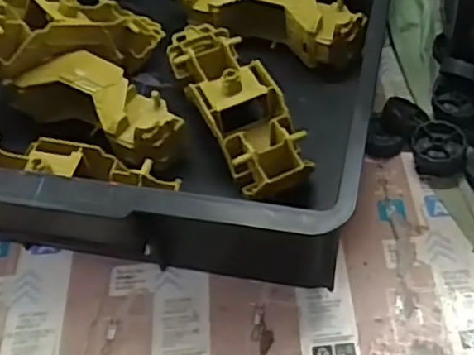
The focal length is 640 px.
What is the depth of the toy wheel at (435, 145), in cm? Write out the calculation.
Opposite edges: (410, 144), (467, 144)
Actual size ≈ 4.4 cm
Size in the image = 467 - 410 = 57 px
Depth = focal length * actual size / size in the image = 640 * 4.4 / 57 = 49.4 cm
